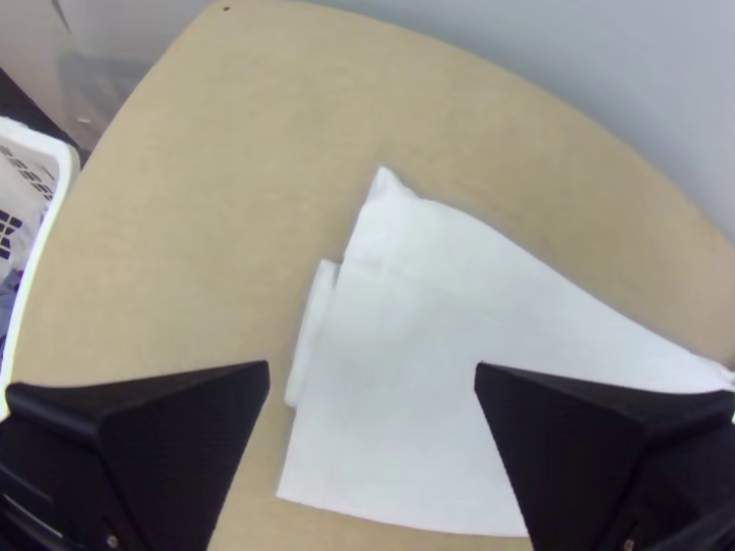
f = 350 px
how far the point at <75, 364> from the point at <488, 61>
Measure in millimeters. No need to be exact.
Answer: Measured point to point, the point at <75, 364> and the point at <488, 61> are 413 millimetres apart.
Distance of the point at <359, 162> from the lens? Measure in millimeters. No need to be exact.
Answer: In this image, the depth of the point at <359, 162> is roughly 225 millimetres.
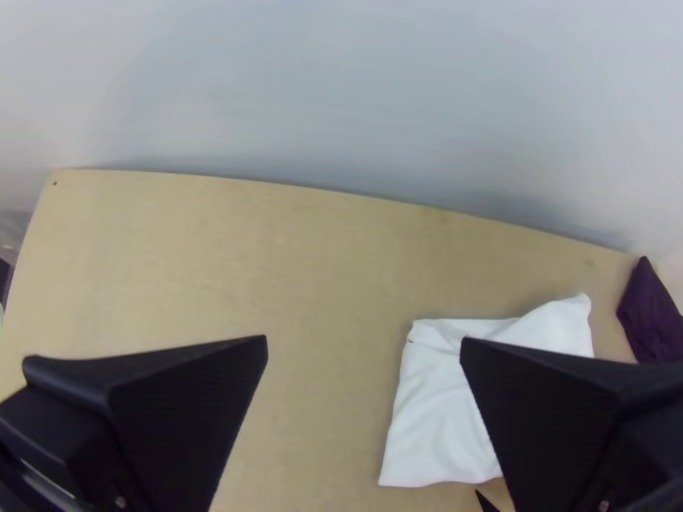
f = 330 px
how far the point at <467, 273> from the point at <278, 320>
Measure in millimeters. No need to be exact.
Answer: Measured point to point, the point at <467, 273> and the point at <278, 320> are 239 millimetres apart.
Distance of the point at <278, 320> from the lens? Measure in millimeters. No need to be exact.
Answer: In this image, the depth of the point at <278, 320> is roughly 337 millimetres.
